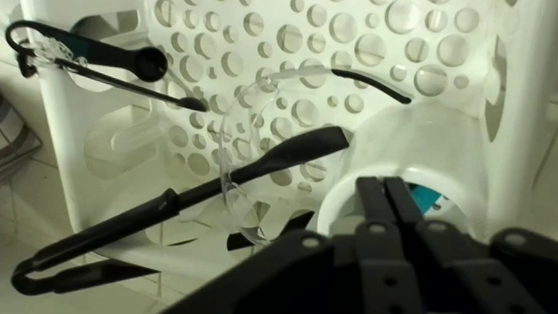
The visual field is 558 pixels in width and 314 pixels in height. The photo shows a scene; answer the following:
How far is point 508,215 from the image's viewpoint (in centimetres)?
27.2

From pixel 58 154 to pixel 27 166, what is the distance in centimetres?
23.6

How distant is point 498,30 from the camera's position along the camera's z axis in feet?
0.965

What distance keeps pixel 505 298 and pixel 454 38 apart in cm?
28.8

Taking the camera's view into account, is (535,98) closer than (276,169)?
Yes

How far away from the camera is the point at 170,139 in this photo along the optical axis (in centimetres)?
47.8

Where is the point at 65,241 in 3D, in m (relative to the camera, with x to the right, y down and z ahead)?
(-0.174, 0.069, 0.398)

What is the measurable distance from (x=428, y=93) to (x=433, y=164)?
0.316 feet

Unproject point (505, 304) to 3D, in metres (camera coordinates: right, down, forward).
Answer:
(0.043, 0.028, 0.089)

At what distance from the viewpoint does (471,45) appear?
1.110 feet

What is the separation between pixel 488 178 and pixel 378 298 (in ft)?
0.728

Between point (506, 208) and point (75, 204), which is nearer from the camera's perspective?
point (506, 208)

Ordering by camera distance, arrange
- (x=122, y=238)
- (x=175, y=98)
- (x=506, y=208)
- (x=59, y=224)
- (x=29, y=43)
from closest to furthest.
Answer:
1. (x=506, y=208)
2. (x=29, y=43)
3. (x=122, y=238)
4. (x=175, y=98)
5. (x=59, y=224)

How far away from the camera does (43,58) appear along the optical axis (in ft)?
1.142

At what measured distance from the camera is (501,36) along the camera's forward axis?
0.282 meters

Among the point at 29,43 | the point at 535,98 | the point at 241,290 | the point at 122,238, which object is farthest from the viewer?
the point at 122,238

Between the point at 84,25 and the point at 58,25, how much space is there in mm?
39

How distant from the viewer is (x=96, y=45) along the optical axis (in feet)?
1.240

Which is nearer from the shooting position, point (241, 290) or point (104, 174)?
point (241, 290)

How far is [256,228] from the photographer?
0.395 meters

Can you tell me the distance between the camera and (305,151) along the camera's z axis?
0.379 metres

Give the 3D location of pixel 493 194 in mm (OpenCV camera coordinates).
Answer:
(125, 22, 275)

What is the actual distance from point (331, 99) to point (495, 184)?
0.166 m
